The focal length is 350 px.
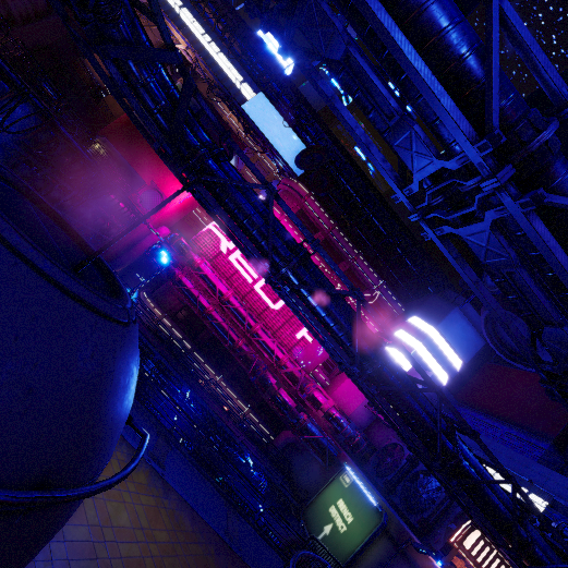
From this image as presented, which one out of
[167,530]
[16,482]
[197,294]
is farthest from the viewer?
[197,294]

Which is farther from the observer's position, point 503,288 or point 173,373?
point 173,373

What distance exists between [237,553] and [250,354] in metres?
25.2

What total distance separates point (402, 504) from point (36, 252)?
30686mm

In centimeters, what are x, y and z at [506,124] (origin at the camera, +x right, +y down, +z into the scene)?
(359, -257, 555)

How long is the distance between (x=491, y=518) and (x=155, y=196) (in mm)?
49207

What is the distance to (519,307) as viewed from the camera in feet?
24.8

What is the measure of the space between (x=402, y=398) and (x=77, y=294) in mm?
11952

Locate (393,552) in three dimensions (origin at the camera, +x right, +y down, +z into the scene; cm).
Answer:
(669, 1644, 2112)

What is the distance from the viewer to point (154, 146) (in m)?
13.7

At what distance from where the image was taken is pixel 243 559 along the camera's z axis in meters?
14.7

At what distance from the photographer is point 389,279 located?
5432 cm

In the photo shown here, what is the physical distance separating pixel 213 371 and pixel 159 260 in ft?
101

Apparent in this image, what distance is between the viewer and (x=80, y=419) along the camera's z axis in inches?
181

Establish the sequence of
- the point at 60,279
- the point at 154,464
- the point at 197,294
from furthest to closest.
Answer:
1. the point at 197,294
2. the point at 154,464
3. the point at 60,279

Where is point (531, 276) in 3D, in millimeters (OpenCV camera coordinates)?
(5310, -162, 7339)

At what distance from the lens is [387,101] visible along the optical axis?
6117 mm

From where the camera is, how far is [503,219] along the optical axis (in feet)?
20.9

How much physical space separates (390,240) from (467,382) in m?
22.9

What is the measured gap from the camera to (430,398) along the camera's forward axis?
36.2 m

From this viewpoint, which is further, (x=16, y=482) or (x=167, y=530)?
(x=167, y=530)

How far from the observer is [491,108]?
5.07 metres

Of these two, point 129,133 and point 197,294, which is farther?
point 129,133
